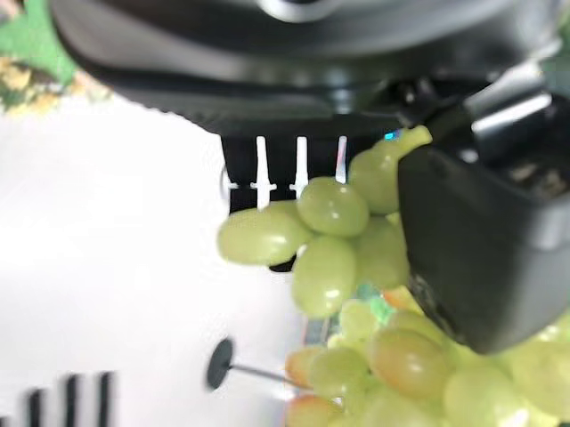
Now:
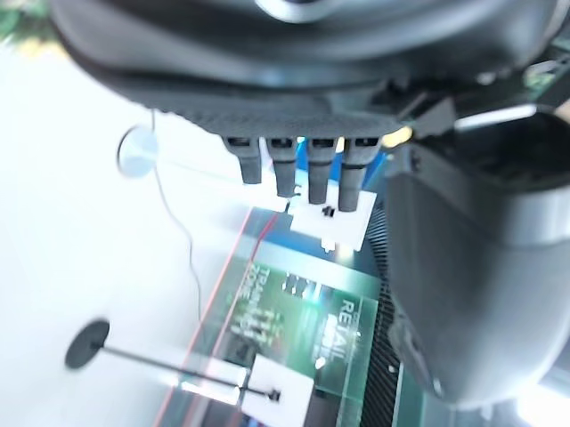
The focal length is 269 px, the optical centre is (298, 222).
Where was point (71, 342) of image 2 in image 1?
[208, 365]
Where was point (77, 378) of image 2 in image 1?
[215, 397]
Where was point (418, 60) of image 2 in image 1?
on the gripper
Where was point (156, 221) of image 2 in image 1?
hidden
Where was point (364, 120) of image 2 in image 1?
on the gripper
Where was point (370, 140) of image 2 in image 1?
on the gripper
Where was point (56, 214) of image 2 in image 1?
[183, 250]
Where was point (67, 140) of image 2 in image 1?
[181, 185]
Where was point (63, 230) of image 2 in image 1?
[189, 264]
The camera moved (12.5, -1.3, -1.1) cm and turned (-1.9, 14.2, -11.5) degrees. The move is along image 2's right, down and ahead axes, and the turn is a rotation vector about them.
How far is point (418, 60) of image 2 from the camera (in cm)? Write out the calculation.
Match in image 1: it moves with the camera, so can't triangulate
Depth: about 4.9 cm
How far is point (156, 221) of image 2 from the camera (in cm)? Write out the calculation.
Match in image 1: hidden, so can't triangulate
Depth: about 148.0 cm
